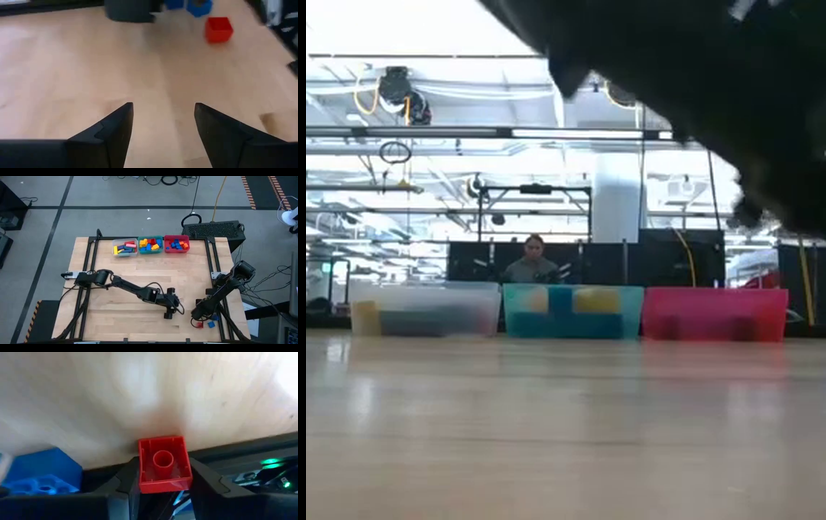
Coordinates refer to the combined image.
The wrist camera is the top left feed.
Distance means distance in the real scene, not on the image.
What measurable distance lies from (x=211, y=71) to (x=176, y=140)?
0.321 feet

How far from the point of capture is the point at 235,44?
21.5 cm

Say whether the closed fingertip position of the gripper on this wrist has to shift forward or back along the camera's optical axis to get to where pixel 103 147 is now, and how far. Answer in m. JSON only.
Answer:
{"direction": "back", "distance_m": 0.053}

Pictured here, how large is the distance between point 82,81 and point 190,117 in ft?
0.441

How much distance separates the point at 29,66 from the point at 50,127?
10.0 centimetres

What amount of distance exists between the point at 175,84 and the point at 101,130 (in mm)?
128

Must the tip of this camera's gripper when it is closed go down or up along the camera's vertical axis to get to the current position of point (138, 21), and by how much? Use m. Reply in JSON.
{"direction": "up", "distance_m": 0.085}

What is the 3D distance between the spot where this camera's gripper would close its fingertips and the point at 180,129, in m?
0.055

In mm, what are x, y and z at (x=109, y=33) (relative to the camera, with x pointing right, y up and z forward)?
(-61, 79, 229)

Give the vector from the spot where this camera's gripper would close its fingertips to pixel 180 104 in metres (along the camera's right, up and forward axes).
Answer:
(0.023, -0.002, 0.058)

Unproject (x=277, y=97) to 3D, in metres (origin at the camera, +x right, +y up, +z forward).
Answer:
(0.146, -0.014, 0.171)

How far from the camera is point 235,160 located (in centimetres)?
6.4

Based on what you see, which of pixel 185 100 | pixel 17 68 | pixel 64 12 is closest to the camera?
pixel 185 100

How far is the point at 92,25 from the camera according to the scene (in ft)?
0.789

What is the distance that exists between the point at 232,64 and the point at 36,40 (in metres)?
0.283

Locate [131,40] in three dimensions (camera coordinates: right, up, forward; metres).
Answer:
(-0.028, 0.065, 0.220)

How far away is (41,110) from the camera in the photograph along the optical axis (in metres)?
0.166

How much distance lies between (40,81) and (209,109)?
0.650 feet

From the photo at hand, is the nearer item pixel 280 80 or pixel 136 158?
pixel 136 158

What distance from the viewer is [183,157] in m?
0.141

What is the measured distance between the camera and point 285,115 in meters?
0.160

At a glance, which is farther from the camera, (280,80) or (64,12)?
(64,12)

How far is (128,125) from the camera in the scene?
0.090 metres

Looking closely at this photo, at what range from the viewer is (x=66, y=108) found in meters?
0.167

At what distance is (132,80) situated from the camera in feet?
0.607

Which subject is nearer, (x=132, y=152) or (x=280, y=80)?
(x=132, y=152)

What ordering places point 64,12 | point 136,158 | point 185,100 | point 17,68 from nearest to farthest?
1. point 136,158
2. point 185,100
3. point 17,68
4. point 64,12
